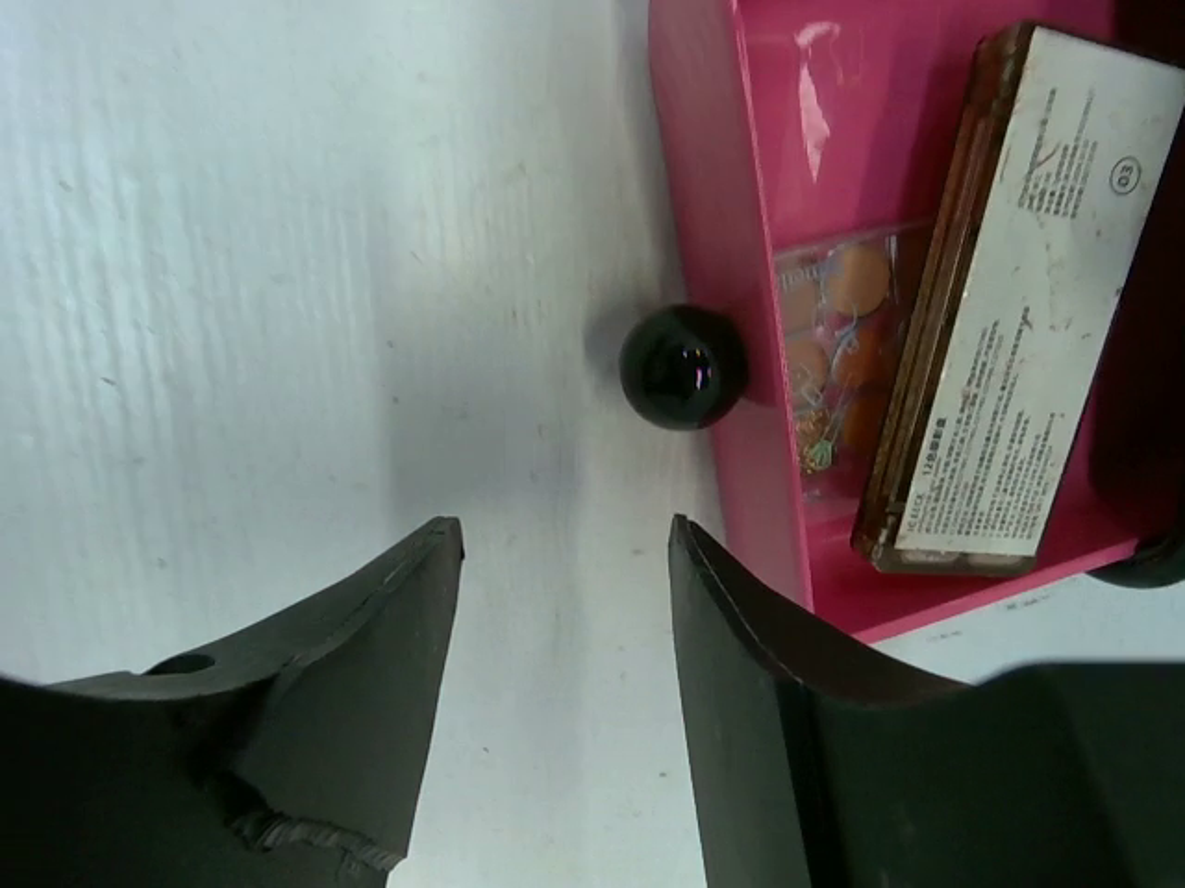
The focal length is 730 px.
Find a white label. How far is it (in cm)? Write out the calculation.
Location: (1010, 296)
Opposite edges: (975, 551), (1113, 50)
Span in pixels = sqrt((1113 - 975)^2 + (551 - 50)^2) = 520 px
Physical span: about 12.0 cm
Distance = focal length * physical span / span in pixels = 730 * 12.0 / 520 = 16.8 cm
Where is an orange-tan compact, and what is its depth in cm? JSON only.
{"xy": [843, 352], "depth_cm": 19.8}
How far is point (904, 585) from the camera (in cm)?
20.6
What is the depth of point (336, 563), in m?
0.187
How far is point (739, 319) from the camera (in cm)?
15.8
